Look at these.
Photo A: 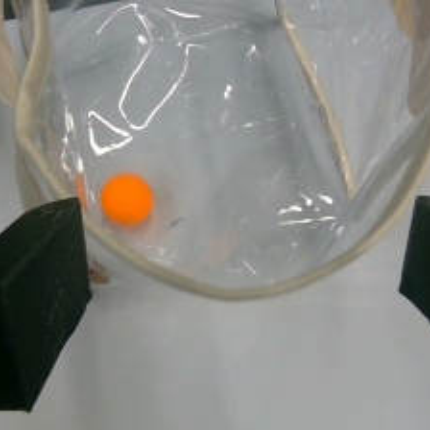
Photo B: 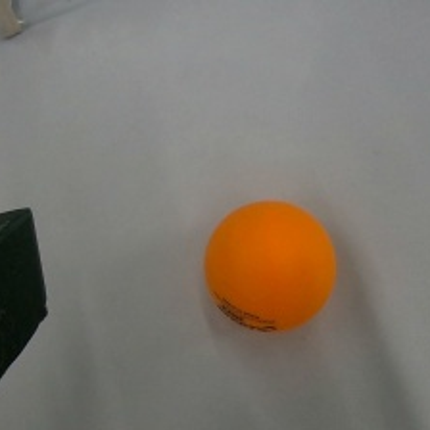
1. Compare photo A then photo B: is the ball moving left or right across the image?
right
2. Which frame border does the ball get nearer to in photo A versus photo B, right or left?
left
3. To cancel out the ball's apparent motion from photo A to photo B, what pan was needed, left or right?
right
